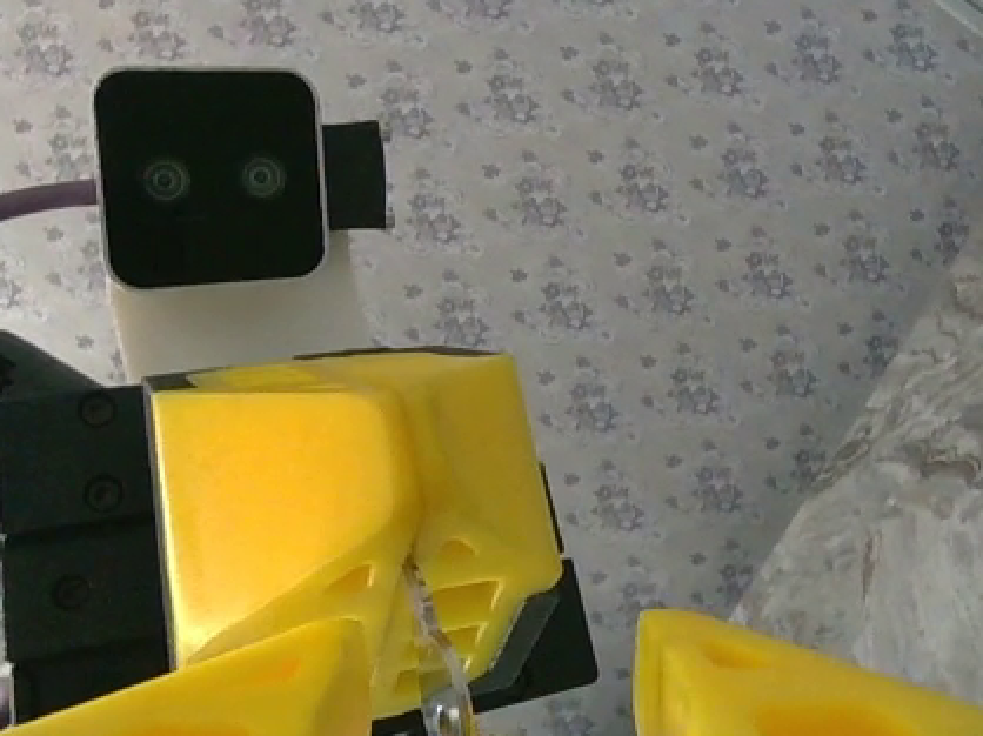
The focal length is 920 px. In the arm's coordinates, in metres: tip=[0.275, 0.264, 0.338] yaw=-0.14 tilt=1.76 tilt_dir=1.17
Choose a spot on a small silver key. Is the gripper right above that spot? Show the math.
Small silver key: at (436, 652)
Where the gripper would land: below the picture
Error right in the picture ≈ -0.009 m
Error up in the picture ≈ 0.011 m
Picture right, in the arm's axes = (cos(yaw), sin(yaw)) = (cos(-0.14), sin(-0.14)) = (0.990, -0.140)
Picture up, in the arm's axes = (-sin(yaw), cos(yaw)) = (0.140, 0.990)
Move = error right × picture right + error up × picture up = -0.009 × (0.990, -0.140) + 0.011 × (0.140, 0.990) = (-0.007, 0.012) m
Target = tip + move = (0.275, 0.264) + (-0.007, 0.012) = (0.268, 0.276) m
Distance to move = √((-0.007)² + 0.012²) = 0.014 m
Lined up (within 0.02 m)? 0.014 < 0.02, so yes
